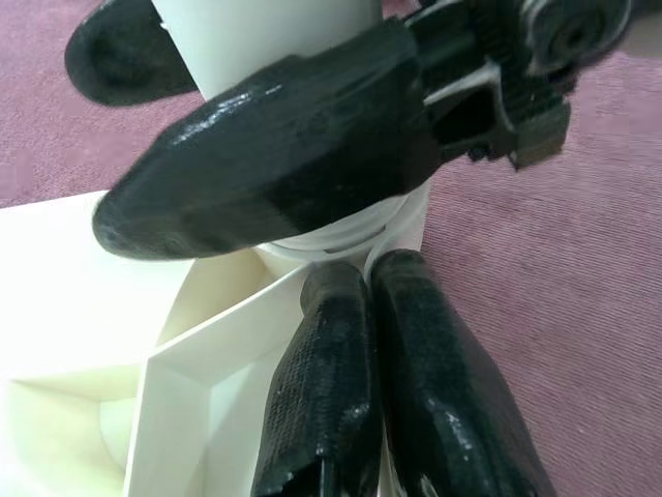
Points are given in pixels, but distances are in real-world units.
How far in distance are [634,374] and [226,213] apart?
0.152m

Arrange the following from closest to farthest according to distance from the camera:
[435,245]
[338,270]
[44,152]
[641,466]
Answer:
[338,270], [641,466], [435,245], [44,152]

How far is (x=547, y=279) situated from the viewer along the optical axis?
0.539 ft

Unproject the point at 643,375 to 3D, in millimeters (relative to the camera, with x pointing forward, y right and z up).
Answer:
(143, 106, -44)

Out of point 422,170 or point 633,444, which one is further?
point 633,444

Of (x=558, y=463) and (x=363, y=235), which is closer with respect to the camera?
(x=363, y=235)

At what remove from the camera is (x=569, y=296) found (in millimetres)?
160

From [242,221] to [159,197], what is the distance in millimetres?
13

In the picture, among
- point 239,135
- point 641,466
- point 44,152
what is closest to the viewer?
point 239,135

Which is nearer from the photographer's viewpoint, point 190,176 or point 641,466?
point 190,176

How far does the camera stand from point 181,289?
133 millimetres

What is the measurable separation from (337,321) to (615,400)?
0.128m

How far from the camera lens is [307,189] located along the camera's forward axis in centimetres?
6.4

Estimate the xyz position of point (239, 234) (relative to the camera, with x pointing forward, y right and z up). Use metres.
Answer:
(0.070, -0.016, 0.002)

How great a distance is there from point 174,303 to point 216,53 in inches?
3.28

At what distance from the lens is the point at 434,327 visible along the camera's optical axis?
62 millimetres

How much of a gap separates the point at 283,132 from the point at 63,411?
0.486 ft

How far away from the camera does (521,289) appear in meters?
0.164

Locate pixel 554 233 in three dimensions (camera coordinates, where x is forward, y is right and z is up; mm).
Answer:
(174, 92, 6)

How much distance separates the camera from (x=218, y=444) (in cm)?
14.2

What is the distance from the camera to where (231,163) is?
0.201 ft

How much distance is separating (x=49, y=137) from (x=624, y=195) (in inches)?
12.88

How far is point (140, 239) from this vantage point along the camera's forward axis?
0.070m
